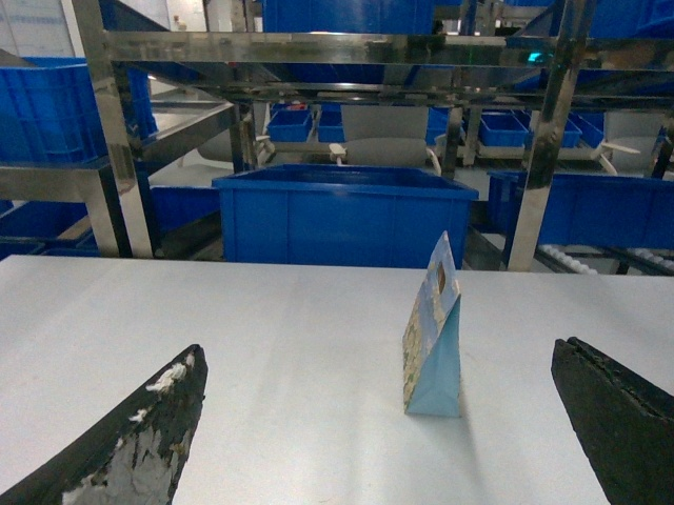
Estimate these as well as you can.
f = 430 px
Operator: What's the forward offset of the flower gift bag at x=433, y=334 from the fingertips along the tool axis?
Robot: About 9.1 inches.
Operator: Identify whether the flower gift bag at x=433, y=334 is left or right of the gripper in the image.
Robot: Right.
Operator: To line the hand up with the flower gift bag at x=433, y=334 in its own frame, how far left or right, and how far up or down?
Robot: 2.8 inches right / 7.4 inches down.
